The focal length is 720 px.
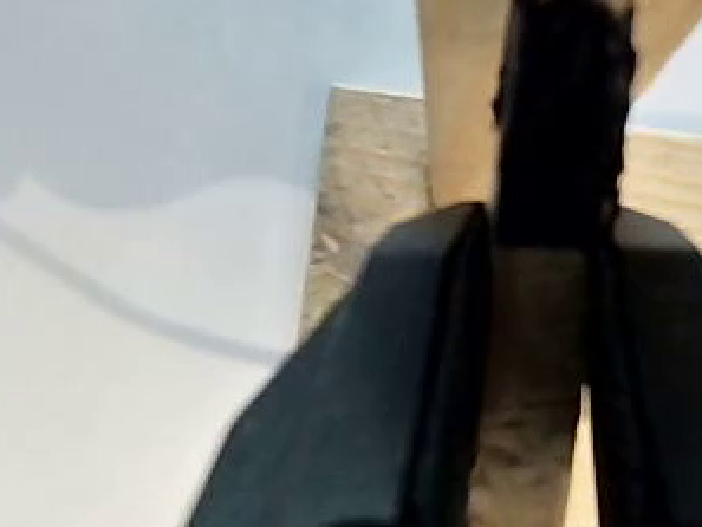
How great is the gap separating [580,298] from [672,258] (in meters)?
0.012

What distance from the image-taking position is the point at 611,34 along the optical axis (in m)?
0.069

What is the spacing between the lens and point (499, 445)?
0.298ft

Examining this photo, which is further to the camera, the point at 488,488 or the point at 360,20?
the point at 360,20

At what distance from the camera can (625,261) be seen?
0.250ft

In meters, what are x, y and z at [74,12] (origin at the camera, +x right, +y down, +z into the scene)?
(-0.075, -0.071, 0.217)

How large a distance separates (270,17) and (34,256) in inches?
3.70

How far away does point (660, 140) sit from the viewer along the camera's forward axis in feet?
0.719

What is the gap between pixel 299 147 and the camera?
0.222 m

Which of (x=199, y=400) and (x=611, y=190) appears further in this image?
(x=199, y=400)

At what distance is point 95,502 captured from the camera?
23.6 cm

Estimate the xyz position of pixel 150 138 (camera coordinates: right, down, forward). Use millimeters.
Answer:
(-56, -37, 221)

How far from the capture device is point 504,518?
9.4 cm

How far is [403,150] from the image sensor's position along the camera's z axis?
22.0 centimetres

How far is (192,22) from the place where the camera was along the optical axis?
0.217m

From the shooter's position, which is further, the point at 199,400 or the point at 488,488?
the point at 199,400

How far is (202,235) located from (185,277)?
13mm

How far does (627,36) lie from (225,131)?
0.166 m

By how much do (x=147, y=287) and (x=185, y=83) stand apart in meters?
0.060

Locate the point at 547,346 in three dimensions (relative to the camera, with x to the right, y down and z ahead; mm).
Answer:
(24, 10, 85)

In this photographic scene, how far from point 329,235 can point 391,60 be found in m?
0.057
